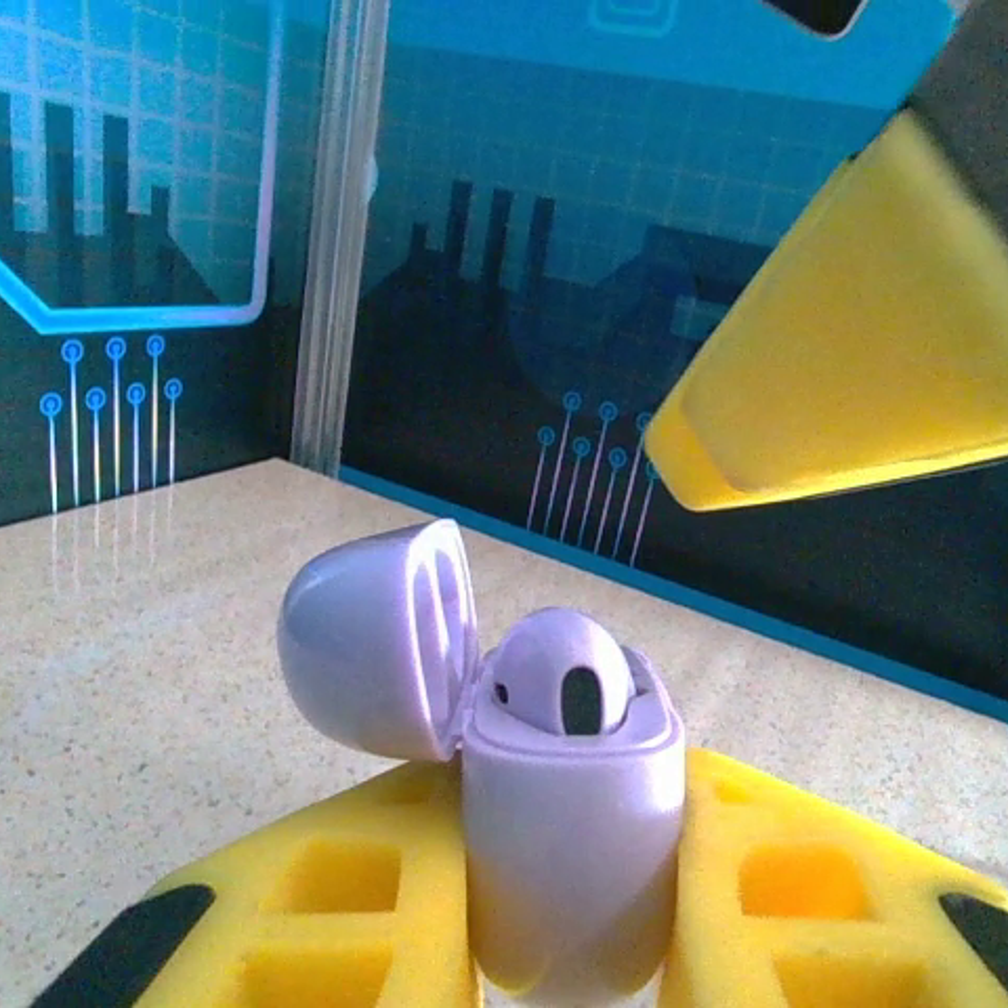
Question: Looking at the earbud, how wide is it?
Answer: Around 12 millimetres

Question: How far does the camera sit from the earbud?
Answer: Around 71 millimetres

